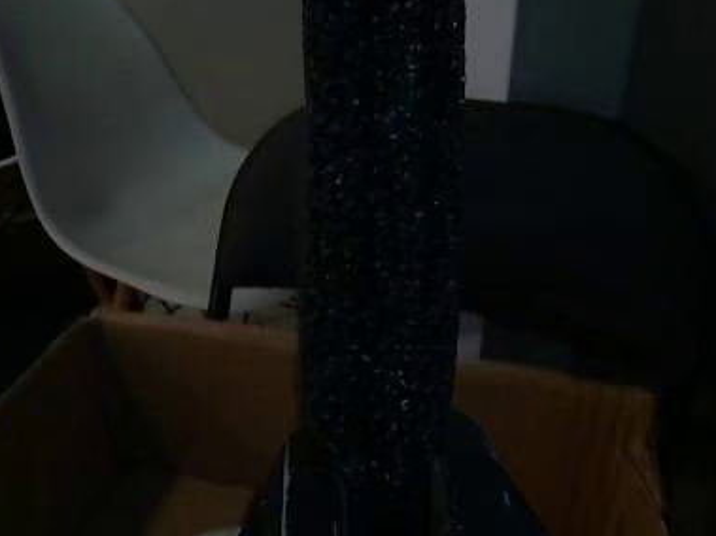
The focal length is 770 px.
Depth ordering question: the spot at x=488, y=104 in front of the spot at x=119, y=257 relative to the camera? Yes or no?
yes
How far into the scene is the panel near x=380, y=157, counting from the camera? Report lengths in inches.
3.2
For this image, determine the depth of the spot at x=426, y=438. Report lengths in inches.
3.3
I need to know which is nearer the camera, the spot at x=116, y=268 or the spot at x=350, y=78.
spot at x=350, y=78
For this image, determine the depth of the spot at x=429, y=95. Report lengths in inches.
3.2
